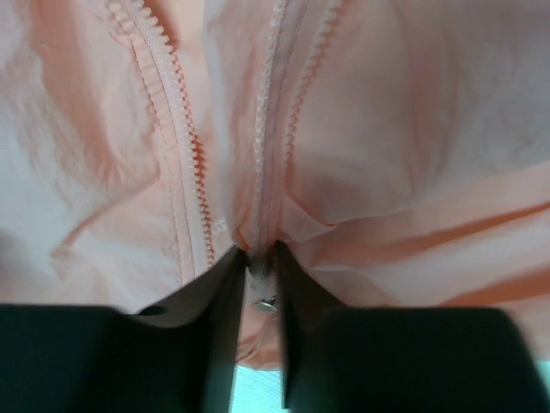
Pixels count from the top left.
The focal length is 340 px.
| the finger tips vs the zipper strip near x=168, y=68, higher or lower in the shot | lower |
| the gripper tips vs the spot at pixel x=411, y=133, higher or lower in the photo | lower |
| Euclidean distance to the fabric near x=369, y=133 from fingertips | 0.07 m |
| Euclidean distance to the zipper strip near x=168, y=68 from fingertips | 0.08 m |
